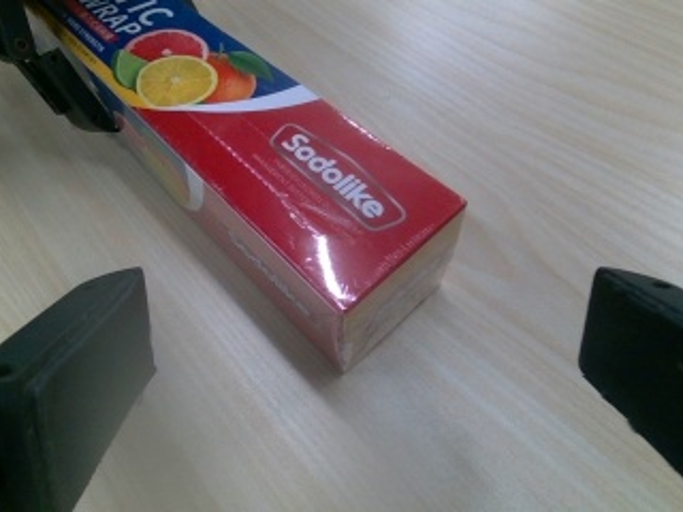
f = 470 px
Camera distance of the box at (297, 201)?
138 millimeters
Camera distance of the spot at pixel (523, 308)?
177 millimeters
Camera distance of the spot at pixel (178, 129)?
154 millimeters
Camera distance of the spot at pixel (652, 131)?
227 millimeters
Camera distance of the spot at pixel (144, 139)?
176 millimeters
